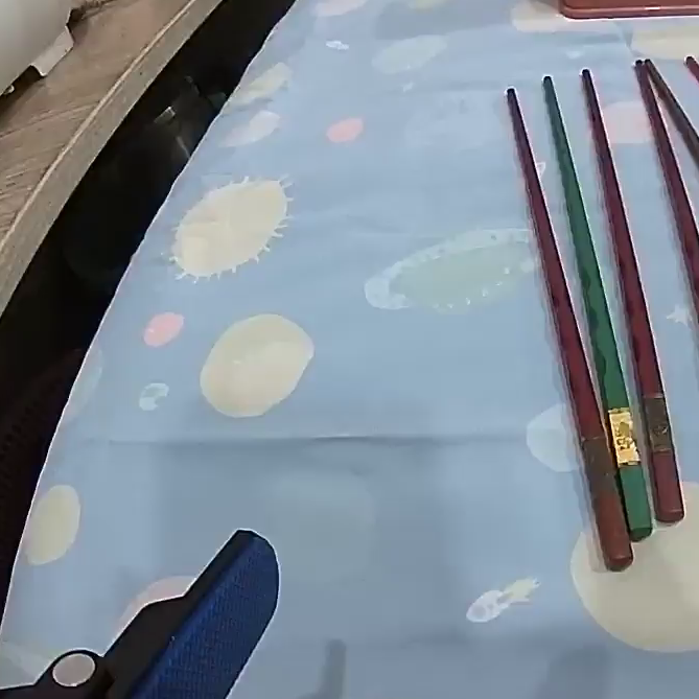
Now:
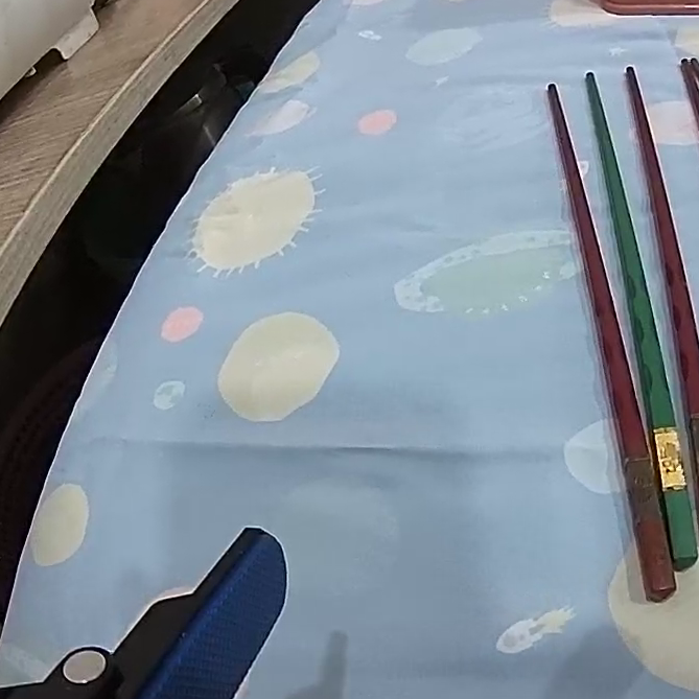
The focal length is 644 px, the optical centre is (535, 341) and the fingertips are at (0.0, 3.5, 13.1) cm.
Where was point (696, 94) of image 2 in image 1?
[649, 94]
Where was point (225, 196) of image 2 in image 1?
[201, 206]
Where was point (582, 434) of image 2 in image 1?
[542, 416]
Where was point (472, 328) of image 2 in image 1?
[439, 322]
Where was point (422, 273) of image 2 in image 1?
[391, 271]
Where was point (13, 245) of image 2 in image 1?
[1, 257]
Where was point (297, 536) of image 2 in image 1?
[283, 529]
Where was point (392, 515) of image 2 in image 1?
[367, 498]
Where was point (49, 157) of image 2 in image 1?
[32, 171]
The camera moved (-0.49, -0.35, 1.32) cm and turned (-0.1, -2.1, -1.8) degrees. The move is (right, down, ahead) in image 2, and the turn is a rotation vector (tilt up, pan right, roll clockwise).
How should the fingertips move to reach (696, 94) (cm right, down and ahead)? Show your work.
Match in image 1: (649, 94)
Lens distortion: too large to triangulate
Depth by eye ≈ 28.3 cm
Right of the camera ≈ 7.6 cm
Down from the camera ≈ -11.7 cm
From the fingertips = (right, down, depth) - fingertips = (7.6, -11.7, 28.3) - (0.0, 3.5, 13.1) = (7.6, -15.2, 15.2) cm
Between the fingers? no
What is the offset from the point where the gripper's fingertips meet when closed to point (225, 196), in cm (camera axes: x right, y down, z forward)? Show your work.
Match in image 1: (201, 206)
Lens distortion: too large to triangulate
Depth by eye ≈ 28.4 cm
Right of the camera ≈ -15.2 cm
Down from the camera ≈ -7.1 cm
From the fingertips = (right, down, depth) - fingertips = (-15.2, -7.1, 28.4) - (0.0, 3.5, 13.1) = (-15.2, -10.6, 15.3) cm
Between the fingers? no
